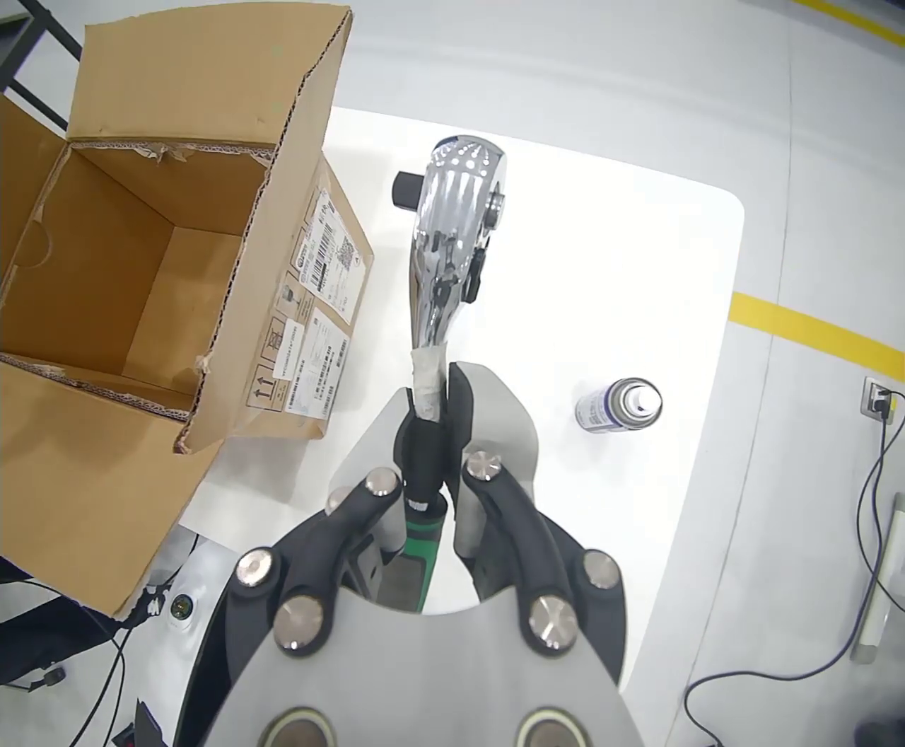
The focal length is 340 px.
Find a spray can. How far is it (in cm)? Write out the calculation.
Location: (618, 406)
Endpoints: (616, 380), (620, 432)
Size in the image = √((620 − 616)² + (432 − 380)²) = 52 px
Actual size ≈ 4.4 cm
Depth = focal length × actual size ÷ size in the image = 340 × 4.4 ÷ 52 = 28.8 cm
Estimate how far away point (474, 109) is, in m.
1.161
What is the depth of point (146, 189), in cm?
36.5
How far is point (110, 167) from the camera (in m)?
0.333
